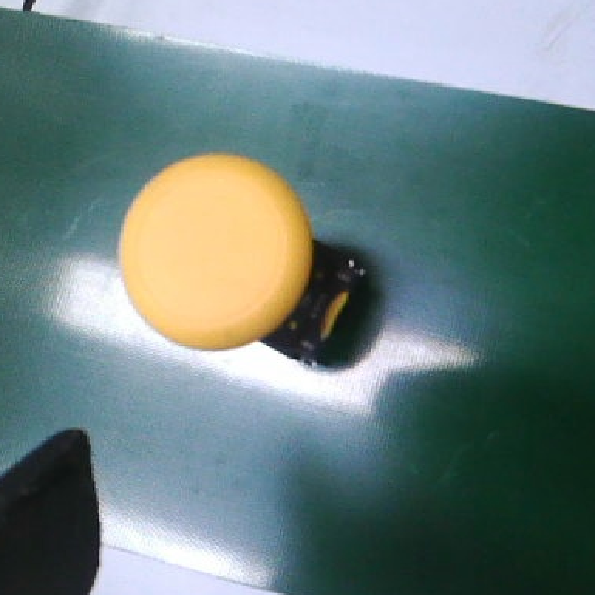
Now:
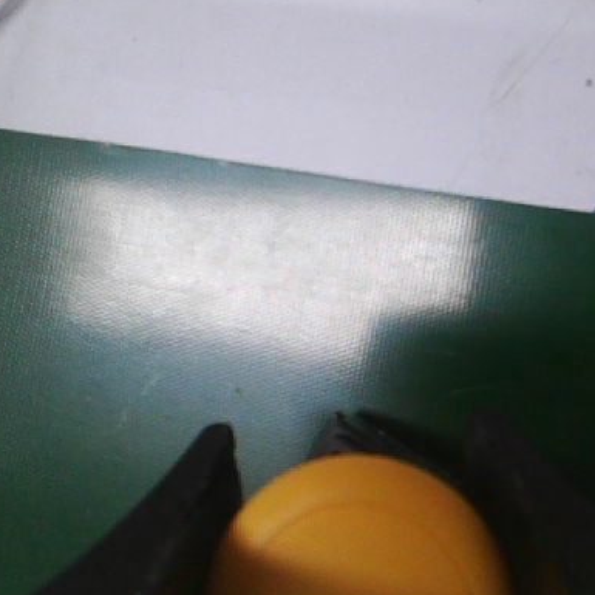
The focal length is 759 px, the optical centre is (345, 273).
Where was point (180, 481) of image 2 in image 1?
on the gripper
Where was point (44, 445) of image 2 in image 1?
hidden
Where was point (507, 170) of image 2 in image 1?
hidden
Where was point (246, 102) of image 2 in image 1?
[330, 41]
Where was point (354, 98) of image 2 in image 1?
[423, 41]
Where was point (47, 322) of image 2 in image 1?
hidden
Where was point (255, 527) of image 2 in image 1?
moved
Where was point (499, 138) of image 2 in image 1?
[545, 79]
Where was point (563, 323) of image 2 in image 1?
out of view
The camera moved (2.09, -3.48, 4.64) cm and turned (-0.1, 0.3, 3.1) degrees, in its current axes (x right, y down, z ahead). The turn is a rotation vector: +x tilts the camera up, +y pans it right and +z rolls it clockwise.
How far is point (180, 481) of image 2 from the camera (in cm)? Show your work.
In image 1: it moves with the camera, so can't triangulate
Depth by eye ≈ 9.3 cm
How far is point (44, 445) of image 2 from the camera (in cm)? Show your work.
In image 1: hidden, so can't triangulate
Depth by eye ≈ 17.5 cm
